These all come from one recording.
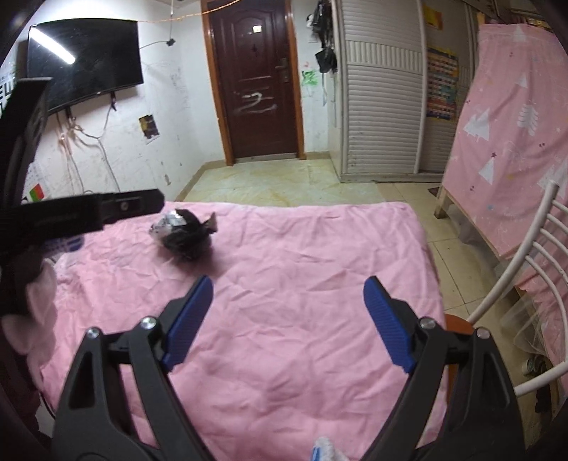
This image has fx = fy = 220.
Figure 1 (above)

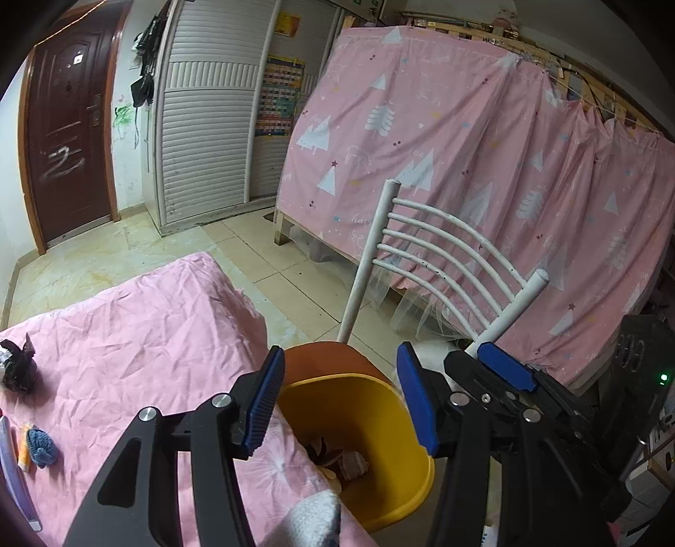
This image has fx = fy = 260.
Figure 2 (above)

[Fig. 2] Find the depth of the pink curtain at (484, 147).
2.8ft.
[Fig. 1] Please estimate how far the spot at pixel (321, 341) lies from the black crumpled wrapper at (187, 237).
0.5ft.
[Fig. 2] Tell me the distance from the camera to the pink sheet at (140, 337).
0.6ft.
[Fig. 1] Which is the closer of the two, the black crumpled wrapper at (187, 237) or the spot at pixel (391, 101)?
The black crumpled wrapper at (187, 237).
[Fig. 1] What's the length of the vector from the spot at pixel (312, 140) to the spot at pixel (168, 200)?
5.2ft.
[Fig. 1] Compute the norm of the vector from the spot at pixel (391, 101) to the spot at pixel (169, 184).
6.5ft.
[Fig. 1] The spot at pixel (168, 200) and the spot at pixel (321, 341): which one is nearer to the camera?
The spot at pixel (321, 341).
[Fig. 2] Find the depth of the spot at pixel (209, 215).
5.8ft.
